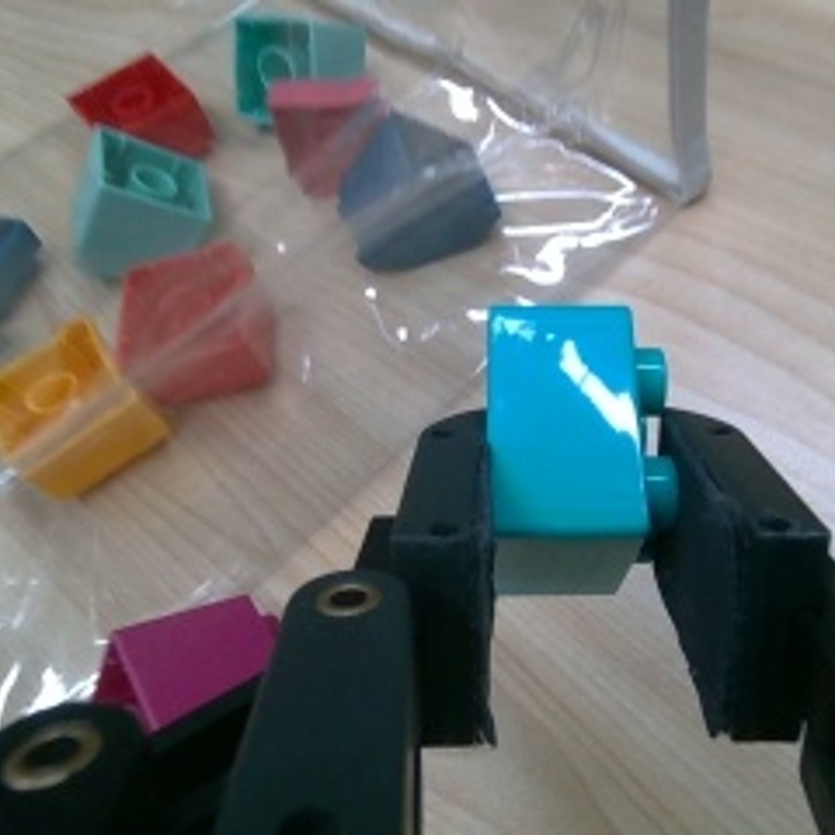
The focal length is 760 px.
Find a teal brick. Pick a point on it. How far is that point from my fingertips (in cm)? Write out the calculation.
Where the fingertips would meet: at (569, 462), depth: about 11.2 cm
Teal brick: at (565, 440), depth: about 9.6 cm
Forward = object depth - fingertip depth = 9.6 - 11.2 = -1.6 cm
Right of the fingertips: about -0.2 cm
Down from the fingertips: about -0.4 cm
Distance = sqrt(forward^2 + right^2 + down^2) = sqrt((-1.6)^2 + (-0.2)^2 + (-0.4)^2) = 1.7 cm
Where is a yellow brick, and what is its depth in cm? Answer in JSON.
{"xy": [64, 408], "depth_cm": 18.3}
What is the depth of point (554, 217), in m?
0.223
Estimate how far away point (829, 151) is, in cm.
22.5
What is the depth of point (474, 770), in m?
0.154
